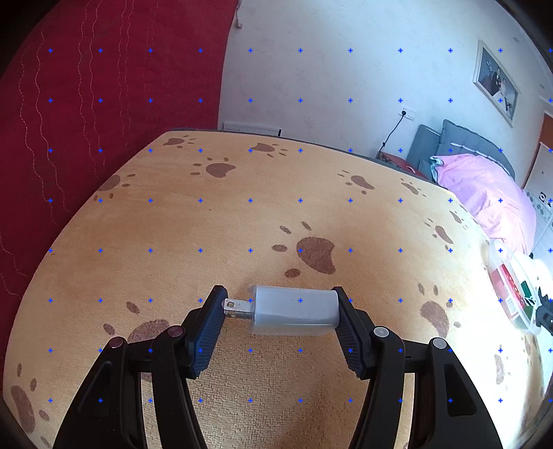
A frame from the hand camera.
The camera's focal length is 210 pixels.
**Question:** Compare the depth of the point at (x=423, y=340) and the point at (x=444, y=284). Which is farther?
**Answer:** point at (x=444, y=284)

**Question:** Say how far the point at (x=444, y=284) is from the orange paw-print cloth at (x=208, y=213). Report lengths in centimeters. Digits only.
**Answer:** 27.8

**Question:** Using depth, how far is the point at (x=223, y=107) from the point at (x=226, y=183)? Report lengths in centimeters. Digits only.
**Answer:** 133.5

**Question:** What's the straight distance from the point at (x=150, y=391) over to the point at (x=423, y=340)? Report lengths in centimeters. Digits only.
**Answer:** 20.9

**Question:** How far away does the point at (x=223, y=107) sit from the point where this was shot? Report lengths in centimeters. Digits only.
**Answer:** 125.8

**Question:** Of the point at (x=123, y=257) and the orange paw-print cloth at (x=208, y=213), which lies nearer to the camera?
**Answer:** point at (x=123, y=257)

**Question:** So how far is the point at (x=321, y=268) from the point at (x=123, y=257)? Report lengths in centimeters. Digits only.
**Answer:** 17.2

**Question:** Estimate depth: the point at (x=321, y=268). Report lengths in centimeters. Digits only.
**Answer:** 17.9

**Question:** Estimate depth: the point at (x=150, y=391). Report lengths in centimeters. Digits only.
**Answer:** 8.2

